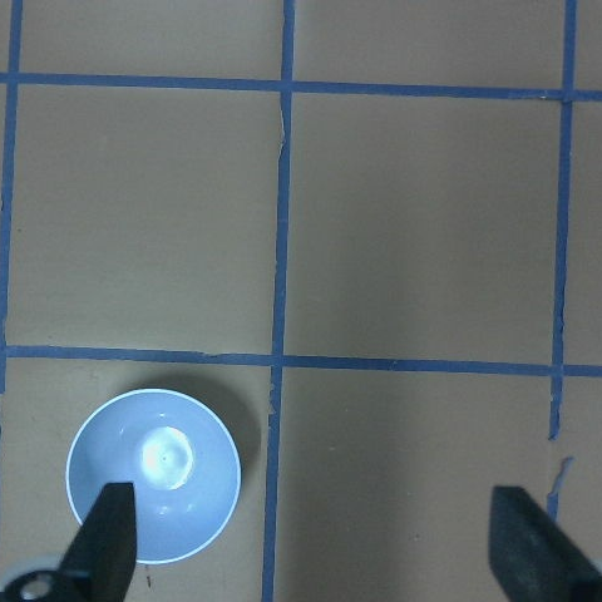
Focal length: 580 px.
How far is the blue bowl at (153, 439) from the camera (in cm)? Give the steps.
Actual size ≈ 13.8 cm
Opposite edges: (83, 424), (228, 521)
Size in the image = √((228 - 83)² + (521 - 424)²) = 174 px
Depth = focal length × actual size / size in the image = 580 × 13.8 / 174 = 46.0 cm
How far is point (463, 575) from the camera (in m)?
0.498
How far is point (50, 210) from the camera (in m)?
0.514
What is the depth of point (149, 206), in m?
0.511
